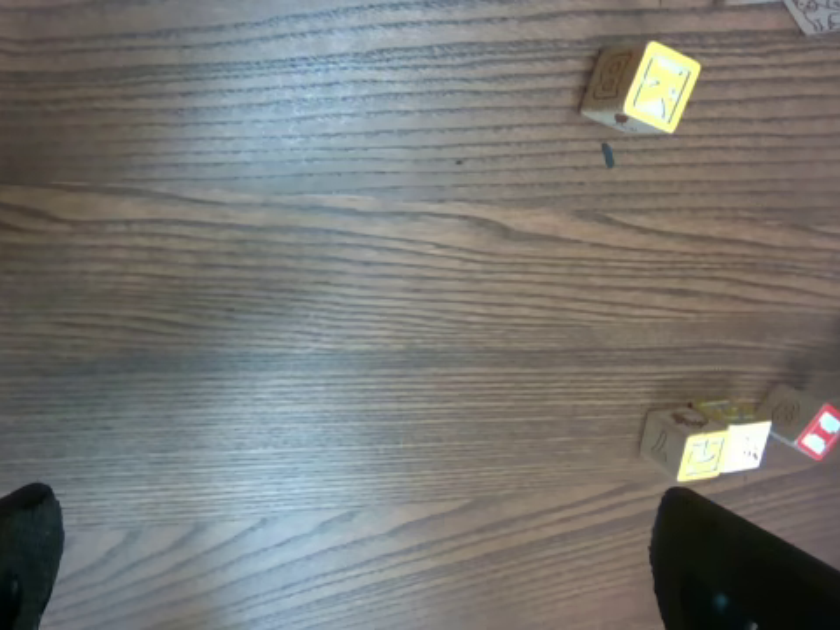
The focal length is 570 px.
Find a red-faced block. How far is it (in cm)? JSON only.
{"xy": [811, 422], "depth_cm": 33.3}
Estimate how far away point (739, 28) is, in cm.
27.1
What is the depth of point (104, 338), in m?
0.241
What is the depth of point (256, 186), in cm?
23.7
